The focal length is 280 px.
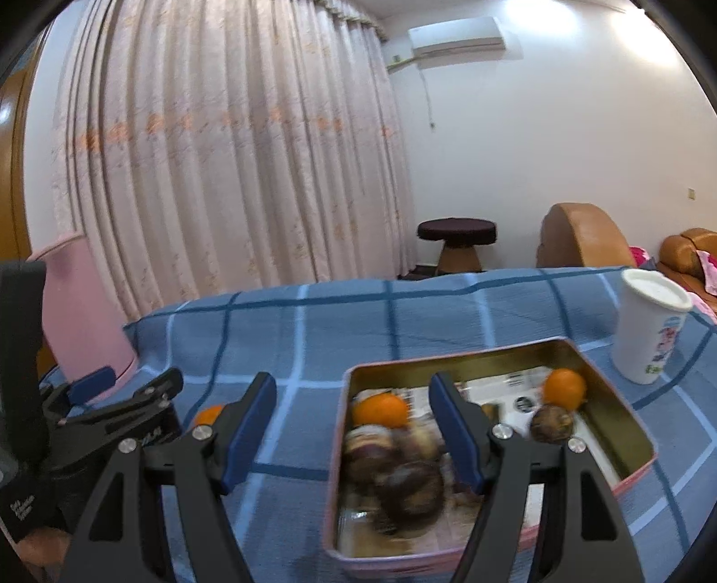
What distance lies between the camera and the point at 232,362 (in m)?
0.29

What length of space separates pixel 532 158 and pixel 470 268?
1.12 metres

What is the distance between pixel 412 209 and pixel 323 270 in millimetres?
1328

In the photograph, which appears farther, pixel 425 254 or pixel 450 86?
pixel 425 254

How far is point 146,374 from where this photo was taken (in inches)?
11.40

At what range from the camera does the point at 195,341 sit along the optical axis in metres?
0.32

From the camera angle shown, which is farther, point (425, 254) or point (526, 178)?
point (425, 254)

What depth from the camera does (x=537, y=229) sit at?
1.99m

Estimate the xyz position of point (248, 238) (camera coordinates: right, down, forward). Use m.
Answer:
(-0.493, -0.242, 1.164)

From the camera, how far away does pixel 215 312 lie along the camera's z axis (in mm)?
341

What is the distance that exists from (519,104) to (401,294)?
2.39m

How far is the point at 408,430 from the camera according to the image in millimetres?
159

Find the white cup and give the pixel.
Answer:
(652, 331)

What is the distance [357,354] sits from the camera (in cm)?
28.8

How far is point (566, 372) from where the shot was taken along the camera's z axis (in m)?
0.17

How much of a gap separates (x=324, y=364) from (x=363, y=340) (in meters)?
0.05

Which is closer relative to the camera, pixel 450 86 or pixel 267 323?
pixel 267 323

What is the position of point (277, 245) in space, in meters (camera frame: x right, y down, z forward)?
(-0.410, -0.237, 1.362)

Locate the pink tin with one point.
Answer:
(629, 476)
